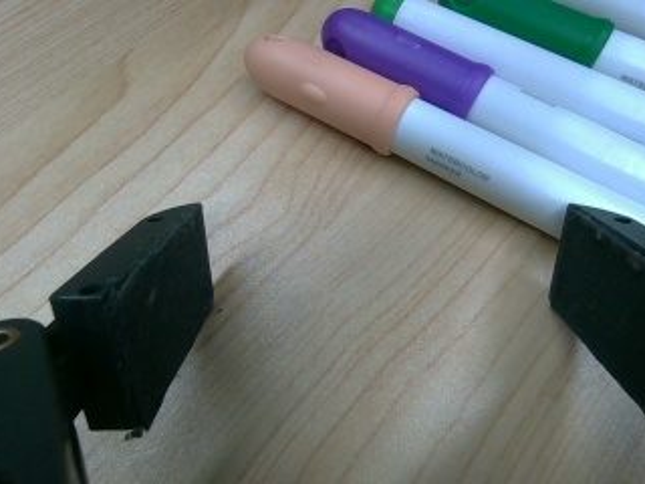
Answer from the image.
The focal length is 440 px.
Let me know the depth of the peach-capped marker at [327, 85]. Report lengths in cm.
10.8 cm.
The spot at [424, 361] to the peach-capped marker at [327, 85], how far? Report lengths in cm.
6.9 cm.
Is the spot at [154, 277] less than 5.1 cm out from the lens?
No.
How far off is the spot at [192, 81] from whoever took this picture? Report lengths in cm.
13.0 cm.
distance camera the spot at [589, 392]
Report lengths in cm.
8.9 cm.
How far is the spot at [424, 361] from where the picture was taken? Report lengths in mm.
94 mm.
